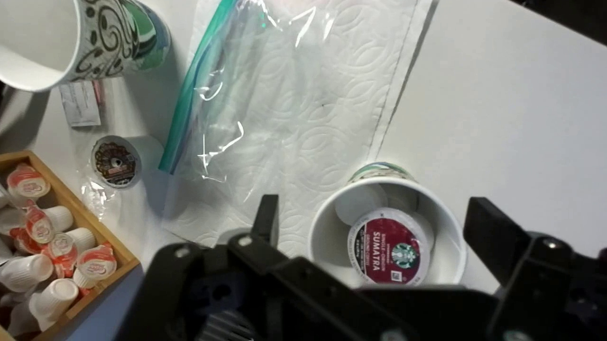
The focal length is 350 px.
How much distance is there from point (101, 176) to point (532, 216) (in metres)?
0.377

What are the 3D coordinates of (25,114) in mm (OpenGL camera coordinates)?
(-295, 60, -367)

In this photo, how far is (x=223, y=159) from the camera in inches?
13.09

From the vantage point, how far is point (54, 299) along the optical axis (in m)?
0.335

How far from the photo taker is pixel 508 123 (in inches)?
11.01

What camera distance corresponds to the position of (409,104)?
0.962 feet

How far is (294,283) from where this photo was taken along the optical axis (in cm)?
8.7

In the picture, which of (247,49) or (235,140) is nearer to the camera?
(247,49)

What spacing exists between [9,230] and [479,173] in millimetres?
452

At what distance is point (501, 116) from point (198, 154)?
267mm

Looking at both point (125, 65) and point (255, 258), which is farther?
point (125, 65)

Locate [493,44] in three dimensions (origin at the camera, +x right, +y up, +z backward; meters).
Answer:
(0.144, 0.098, -0.269)

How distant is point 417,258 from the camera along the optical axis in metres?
0.205

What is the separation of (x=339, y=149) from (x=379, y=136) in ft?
0.119

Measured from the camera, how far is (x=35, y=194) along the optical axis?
355 mm

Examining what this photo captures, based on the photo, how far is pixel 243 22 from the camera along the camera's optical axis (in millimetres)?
299

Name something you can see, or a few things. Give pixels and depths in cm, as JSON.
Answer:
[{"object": "pod", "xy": [389, 249], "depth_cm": 21.4}]

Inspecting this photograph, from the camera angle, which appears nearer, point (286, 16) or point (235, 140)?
point (286, 16)
